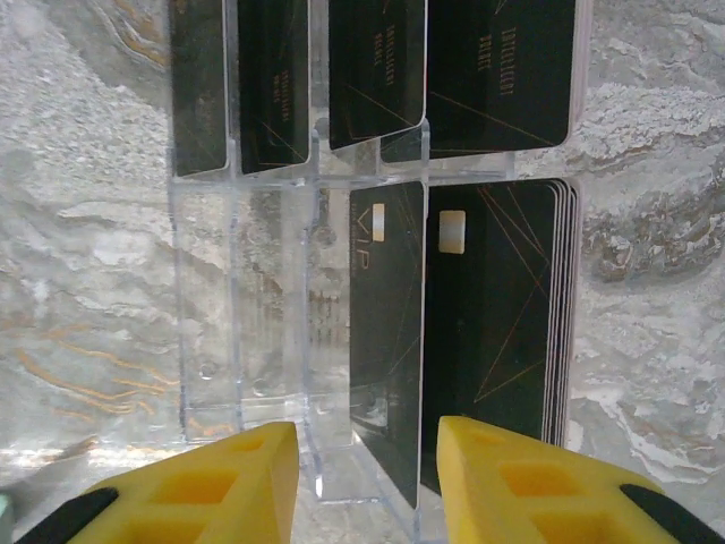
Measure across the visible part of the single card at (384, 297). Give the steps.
Actual span ≈ 8.4 cm
Edges: (382, 466), (387, 185)
Apparent span = √((387 - 382)² + (466 - 185)²) = 281 px
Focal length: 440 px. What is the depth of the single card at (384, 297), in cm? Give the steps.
Depth = focal length · actual span / apparent span = 440 · 8.4 / 281 = 13.2 cm
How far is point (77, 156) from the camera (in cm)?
17.8
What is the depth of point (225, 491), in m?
0.07
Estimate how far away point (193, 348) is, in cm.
19.6
